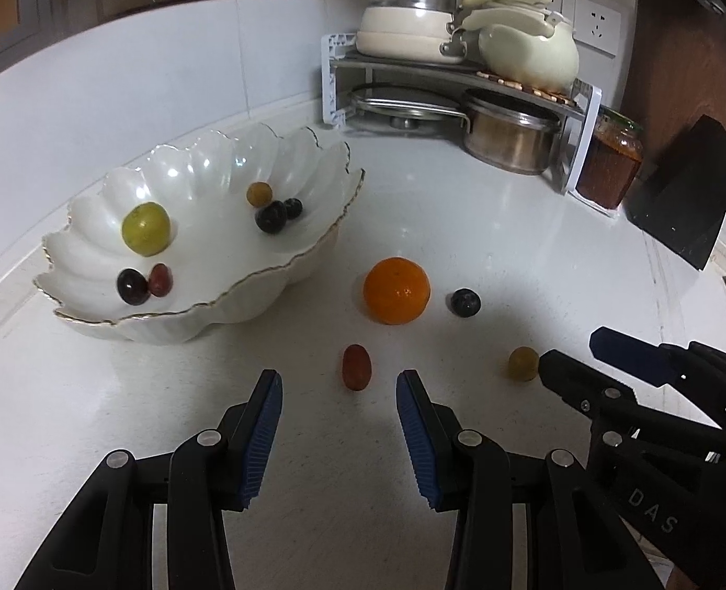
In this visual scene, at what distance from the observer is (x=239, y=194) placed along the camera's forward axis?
1.039 feet

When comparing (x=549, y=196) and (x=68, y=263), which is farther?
(x=549, y=196)

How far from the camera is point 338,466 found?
0.155m

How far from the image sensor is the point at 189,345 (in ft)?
0.656

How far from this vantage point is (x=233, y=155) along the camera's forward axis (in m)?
0.317

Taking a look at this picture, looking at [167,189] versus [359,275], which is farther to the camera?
[167,189]

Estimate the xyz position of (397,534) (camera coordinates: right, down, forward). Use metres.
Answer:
(0.020, 0.121, 0.130)

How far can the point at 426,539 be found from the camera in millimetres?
127

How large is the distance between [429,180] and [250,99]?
291 mm

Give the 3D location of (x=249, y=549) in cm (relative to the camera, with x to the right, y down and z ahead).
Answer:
(-5.4, 13.0, 11.8)

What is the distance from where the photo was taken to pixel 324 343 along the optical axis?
20.9cm

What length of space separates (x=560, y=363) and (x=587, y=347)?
0.126m

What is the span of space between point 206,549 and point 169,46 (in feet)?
1.476

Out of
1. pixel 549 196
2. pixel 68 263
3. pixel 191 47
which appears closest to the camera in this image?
pixel 68 263

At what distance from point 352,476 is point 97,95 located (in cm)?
42.8

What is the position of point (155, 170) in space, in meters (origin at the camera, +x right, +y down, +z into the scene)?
(-0.231, -0.142, 0.287)

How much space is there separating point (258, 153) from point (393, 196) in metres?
0.157

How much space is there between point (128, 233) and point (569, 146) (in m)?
0.653

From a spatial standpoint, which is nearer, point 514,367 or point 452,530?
point 452,530

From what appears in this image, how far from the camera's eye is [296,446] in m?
0.161

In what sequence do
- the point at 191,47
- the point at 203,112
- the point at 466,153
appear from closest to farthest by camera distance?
the point at 191,47
the point at 203,112
the point at 466,153

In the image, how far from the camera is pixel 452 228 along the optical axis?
0.306m

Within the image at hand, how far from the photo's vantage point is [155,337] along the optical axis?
0.484 ft
